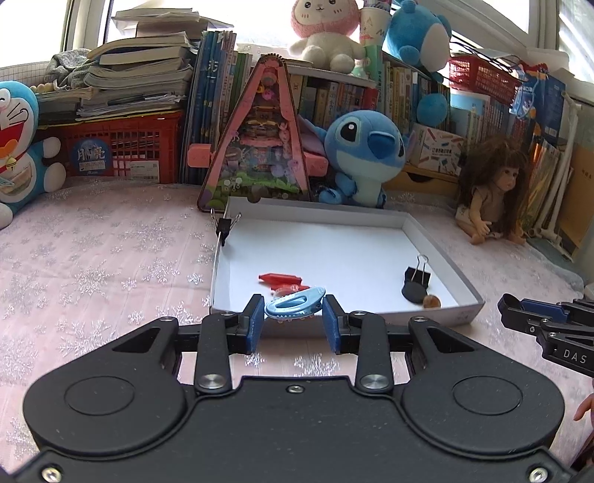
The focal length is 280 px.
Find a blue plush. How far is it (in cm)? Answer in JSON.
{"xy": [365, 148], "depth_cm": 41.4}
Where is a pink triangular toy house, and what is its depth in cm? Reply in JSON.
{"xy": [260, 141], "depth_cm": 40.4}
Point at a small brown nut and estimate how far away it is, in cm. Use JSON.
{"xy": [430, 300], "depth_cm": 28.8}
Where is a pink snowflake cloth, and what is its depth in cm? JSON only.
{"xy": [92, 260], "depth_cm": 26.8}
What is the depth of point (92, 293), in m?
0.229
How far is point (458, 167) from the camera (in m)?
0.577
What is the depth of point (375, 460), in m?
0.036
